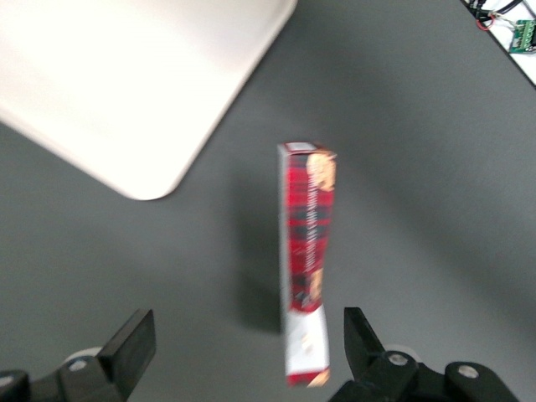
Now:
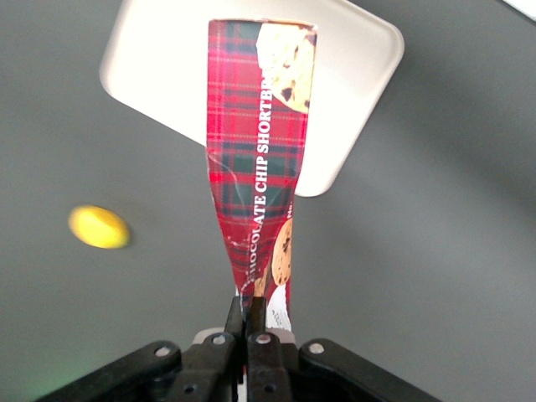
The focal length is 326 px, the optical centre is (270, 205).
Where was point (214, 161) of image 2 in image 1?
moved
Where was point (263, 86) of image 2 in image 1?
moved
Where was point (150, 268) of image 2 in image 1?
out of view
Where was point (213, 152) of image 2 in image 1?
moved
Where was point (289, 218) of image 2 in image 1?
moved
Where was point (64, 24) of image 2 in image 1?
out of view
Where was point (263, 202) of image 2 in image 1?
moved
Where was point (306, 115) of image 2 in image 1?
moved
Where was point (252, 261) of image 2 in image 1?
moved
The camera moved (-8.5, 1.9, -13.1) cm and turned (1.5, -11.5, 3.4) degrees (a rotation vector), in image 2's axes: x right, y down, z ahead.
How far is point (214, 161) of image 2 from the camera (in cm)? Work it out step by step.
In image 1: it moved, so can't triangulate
Estimated depth ≈ 12.0 cm
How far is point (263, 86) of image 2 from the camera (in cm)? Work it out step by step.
In image 1: it moved, so can't triangulate
Estimated depth ≈ 11.2 cm
